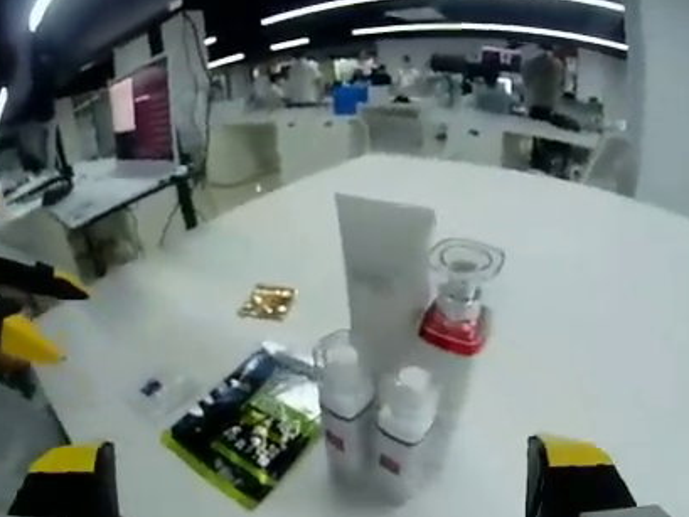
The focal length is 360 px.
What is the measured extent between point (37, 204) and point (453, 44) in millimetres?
4882

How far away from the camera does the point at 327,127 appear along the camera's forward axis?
105.10 inches

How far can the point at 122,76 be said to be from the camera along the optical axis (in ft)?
2.168

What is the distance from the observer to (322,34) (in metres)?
4.448

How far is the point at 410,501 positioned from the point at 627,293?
1.450 ft

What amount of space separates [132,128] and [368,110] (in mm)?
1647

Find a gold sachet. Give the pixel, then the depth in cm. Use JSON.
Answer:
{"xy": [268, 300], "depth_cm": 45.5}

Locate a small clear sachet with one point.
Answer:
(150, 384)

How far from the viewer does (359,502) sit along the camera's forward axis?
0.692 ft

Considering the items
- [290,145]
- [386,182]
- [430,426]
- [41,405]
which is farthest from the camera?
[290,145]

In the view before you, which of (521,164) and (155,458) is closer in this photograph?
(155,458)

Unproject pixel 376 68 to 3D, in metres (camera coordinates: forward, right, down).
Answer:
(4.590, 0.489, -2.728)

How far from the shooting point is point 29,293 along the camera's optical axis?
9.58 inches

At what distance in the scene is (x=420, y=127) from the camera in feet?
6.470

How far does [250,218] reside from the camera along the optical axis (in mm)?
746

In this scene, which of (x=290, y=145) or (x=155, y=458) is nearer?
(x=155, y=458)

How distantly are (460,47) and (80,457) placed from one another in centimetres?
523.4

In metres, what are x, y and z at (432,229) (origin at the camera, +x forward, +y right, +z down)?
(0.181, 0.045, -0.015)

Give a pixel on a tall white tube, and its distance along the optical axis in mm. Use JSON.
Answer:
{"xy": [383, 273], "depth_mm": 203}

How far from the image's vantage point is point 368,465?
8.50 inches
